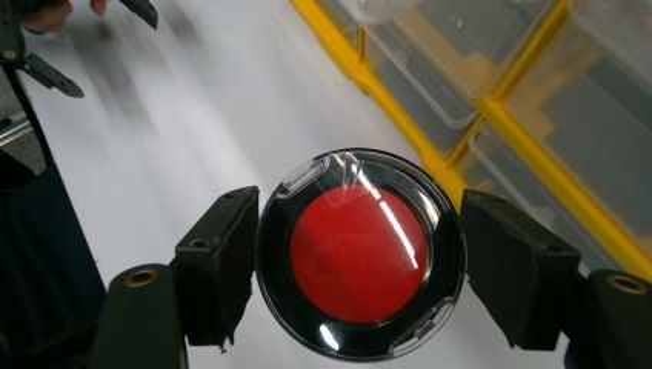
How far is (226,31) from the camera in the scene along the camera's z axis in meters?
0.35

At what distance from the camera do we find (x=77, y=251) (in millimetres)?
375

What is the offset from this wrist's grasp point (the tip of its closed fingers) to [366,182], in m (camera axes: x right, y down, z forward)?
(0.002, -0.009, -0.028)

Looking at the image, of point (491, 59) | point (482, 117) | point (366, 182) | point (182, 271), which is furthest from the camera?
point (482, 117)

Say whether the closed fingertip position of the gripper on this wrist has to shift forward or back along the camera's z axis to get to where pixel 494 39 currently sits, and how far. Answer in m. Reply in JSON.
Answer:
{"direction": "forward", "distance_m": 0.042}

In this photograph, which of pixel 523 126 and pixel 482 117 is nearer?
pixel 523 126

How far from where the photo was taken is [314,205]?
8.2 cm

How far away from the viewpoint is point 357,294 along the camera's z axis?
0.08 m

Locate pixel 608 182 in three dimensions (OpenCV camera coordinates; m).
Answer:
(0.122, -0.001, 0.142)

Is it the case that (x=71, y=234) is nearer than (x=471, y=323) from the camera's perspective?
No

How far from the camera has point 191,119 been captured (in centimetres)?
32.3

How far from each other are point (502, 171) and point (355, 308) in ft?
0.51

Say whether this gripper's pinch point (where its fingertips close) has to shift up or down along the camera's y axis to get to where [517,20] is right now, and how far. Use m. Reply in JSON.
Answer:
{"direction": "up", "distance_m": 0.078}

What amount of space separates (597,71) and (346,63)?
0.21 m

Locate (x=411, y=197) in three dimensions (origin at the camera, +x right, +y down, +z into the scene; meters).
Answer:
(0.022, 0.003, 0.083)

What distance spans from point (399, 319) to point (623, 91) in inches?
4.63

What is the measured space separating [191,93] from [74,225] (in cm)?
21.7

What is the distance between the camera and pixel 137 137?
323mm

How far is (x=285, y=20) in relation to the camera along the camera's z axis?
35.0cm

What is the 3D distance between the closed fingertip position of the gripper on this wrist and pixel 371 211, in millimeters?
30

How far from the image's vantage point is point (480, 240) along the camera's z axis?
85mm

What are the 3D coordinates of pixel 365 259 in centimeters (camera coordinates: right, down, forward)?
(1.0, 1.8, 8.0)

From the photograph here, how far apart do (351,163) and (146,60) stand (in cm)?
35.2

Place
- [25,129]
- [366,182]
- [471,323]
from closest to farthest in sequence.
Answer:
[366,182], [471,323], [25,129]

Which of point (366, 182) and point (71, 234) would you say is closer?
point (366, 182)

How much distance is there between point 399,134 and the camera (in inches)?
11.79

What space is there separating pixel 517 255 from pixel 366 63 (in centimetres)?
25.1
